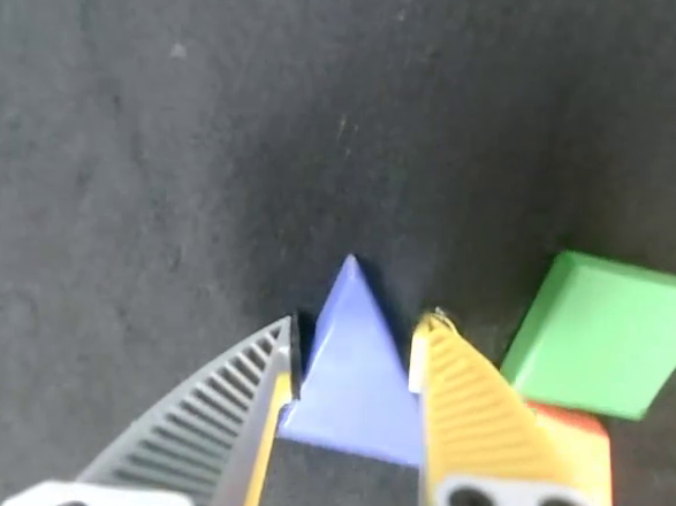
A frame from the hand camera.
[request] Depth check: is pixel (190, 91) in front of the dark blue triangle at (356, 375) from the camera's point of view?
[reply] Yes.
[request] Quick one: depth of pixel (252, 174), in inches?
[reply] 4.0 inches.
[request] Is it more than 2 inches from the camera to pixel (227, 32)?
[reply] Yes.
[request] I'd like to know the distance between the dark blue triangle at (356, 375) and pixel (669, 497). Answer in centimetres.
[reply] 10.5 centimetres.
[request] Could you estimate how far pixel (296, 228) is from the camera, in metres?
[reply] 0.107 metres.
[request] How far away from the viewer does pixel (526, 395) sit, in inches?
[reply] 4.8 inches.
